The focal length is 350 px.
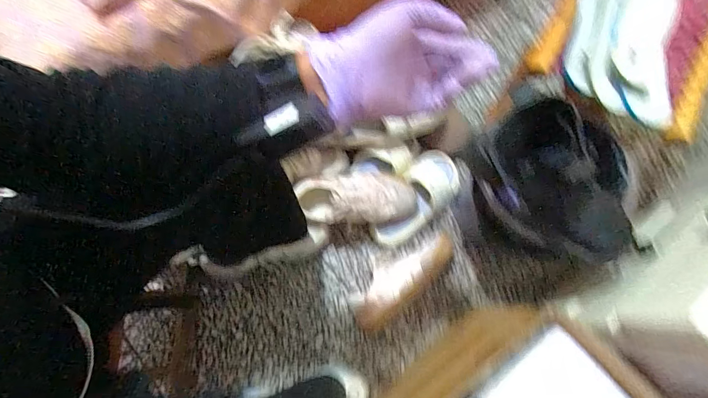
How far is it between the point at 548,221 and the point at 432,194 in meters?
0.236

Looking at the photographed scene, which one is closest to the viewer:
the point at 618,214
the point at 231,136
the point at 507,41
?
the point at 231,136

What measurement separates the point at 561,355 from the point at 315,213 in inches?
17.51

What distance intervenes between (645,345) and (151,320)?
0.813m

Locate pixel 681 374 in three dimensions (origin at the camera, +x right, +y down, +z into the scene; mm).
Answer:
(328, 176, 354)

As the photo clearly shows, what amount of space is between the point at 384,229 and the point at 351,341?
0.777 feet

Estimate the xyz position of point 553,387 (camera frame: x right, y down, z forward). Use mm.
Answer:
(244, 231, 432)

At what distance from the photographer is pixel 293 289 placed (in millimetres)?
736

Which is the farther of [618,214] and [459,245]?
[459,245]

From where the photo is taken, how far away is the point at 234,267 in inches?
26.29

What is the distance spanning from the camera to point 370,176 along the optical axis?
720mm

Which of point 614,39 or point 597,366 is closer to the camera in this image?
point 597,366

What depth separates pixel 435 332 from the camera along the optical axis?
2.319ft

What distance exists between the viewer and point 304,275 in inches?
29.12

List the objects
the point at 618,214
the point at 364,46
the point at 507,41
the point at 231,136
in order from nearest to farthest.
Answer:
the point at 364,46, the point at 231,136, the point at 618,214, the point at 507,41

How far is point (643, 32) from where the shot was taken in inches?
21.08

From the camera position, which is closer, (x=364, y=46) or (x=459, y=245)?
(x=364, y=46)

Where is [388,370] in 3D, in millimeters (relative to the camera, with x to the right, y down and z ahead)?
(69, 338, 693)

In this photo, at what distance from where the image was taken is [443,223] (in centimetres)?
78.3

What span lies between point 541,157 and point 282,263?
1.721ft

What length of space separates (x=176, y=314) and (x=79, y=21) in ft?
1.755

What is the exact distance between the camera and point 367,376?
2.261 ft

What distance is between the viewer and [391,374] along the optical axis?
69.2cm
